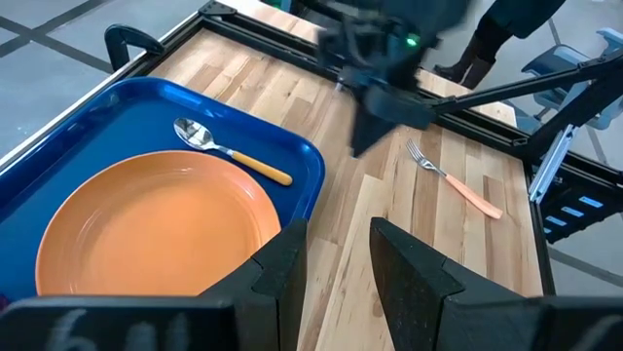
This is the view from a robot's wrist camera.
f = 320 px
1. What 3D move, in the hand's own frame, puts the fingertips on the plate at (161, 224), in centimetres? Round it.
left: 20, down: 13, forward: 25
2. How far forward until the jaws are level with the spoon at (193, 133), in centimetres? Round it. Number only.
38
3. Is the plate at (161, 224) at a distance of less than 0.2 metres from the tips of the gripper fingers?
No
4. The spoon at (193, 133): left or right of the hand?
left
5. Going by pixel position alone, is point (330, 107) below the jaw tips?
No
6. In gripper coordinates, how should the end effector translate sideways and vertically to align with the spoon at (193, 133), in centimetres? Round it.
left: 20, down: 5
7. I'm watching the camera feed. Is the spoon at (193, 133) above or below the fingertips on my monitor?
Above
